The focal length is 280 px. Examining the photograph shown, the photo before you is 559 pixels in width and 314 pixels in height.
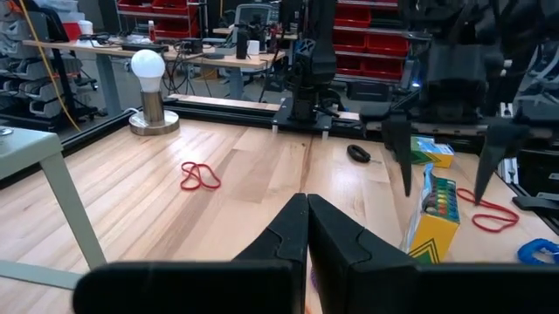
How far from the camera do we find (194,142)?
54.1cm

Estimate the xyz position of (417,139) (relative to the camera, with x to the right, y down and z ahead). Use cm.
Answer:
(26.5, -4.0, 54.8)

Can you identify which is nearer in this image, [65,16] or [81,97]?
[65,16]

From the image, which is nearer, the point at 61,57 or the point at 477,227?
the point at 477,227

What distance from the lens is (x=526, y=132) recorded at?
10.16 inches

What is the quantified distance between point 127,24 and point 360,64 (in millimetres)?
3269

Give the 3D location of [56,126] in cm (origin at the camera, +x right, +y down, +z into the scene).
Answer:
(-192.1, -27.8, 238.2)

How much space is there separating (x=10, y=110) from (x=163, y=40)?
1.469m

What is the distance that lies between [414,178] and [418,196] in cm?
5.7

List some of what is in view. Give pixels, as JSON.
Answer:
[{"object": "red band", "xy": [200, 177]}]

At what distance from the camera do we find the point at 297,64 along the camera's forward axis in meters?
0.549

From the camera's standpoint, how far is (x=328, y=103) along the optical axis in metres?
0.691

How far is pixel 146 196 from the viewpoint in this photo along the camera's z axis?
1.253 feet

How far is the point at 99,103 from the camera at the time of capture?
114.50 inches

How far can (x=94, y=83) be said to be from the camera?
10.254 ft

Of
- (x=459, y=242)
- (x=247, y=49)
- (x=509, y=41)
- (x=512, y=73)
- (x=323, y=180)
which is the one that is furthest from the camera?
(x=247, y=49)

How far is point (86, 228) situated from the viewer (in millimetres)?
220

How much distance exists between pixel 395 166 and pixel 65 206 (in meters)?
0.463
